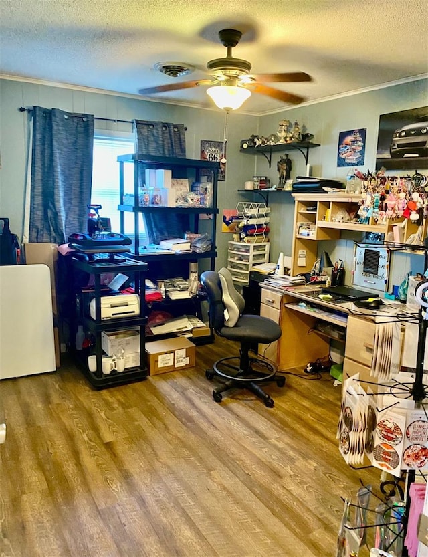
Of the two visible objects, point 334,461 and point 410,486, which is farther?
point 334,461

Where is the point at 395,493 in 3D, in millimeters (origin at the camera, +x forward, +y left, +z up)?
(2043, -852, -1007)

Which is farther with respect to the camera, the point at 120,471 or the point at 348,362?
the point at 348,362

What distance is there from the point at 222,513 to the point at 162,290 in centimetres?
230

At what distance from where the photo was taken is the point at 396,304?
3004mm

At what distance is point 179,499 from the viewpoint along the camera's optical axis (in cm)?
214

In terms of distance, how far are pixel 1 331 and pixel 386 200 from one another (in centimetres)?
301

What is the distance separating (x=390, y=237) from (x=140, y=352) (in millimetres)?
2079

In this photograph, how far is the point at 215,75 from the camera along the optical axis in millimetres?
2416

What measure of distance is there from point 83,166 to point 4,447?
7.73ft

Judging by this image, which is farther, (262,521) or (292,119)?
(292,119)

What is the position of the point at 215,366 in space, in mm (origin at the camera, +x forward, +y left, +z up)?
(3479, -13, -705)

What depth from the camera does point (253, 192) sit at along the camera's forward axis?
188 inches

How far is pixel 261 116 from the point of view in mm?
4688

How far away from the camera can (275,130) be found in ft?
14.8

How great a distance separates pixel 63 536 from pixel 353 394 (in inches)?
56.7

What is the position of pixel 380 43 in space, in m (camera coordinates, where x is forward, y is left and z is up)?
(2.46, -0.94, 1.33)

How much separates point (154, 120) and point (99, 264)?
5.57 feet

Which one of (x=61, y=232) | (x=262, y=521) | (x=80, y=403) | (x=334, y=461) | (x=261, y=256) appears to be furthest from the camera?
(x=261, y=256)

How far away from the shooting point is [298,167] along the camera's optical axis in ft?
13.9

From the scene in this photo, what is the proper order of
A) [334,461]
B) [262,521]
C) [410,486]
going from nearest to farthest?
[410,486]
[262,521]
[334,461]

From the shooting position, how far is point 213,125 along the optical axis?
4.52 m

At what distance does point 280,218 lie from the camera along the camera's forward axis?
4.50 meters
